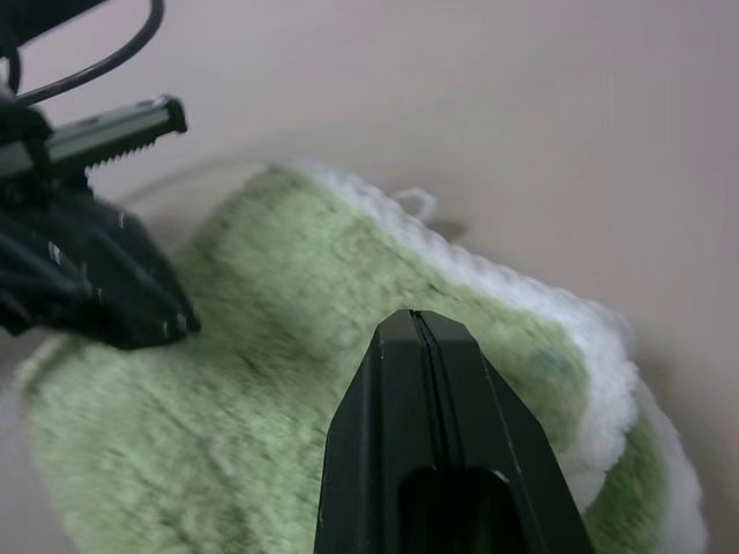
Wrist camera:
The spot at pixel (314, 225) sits fifteen centimetres from the camera.
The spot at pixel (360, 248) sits fourteen centimetres from the camera.
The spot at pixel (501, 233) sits sixteen centimetres from the camera.
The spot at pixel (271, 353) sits twelve centimetres from the camera.
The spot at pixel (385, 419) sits six centimetres from the camera.
